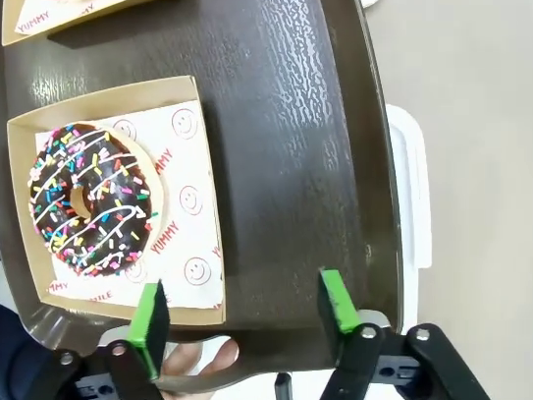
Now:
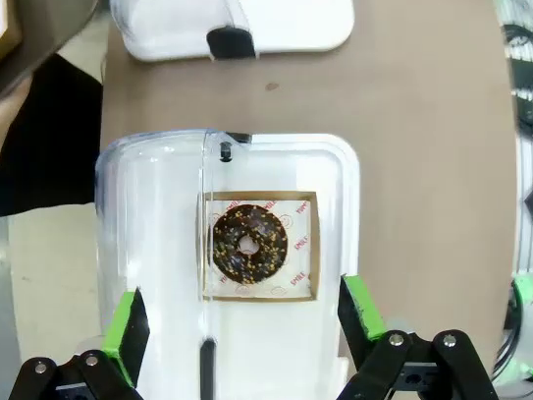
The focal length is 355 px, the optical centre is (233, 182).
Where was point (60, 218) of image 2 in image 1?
hidden
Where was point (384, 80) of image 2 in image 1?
[436, 31]
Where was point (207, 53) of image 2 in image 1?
hidden
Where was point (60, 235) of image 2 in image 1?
hidden
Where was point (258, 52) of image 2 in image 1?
hidden
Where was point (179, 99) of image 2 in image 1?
hidden
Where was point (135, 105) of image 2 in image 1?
hidden
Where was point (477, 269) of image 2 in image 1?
out of view
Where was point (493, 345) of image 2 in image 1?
out of view
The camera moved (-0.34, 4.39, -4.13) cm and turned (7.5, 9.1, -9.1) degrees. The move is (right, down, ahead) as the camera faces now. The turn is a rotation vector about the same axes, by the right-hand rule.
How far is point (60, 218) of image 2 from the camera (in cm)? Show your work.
Same point in image 1: hidden, so can't triangulate
Depth ≈ 147.0 cm
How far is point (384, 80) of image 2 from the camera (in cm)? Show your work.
Same point in image 1: (436, 31)
Lens distortion: too large to triangulate
Depth ≈ 41.8 cm
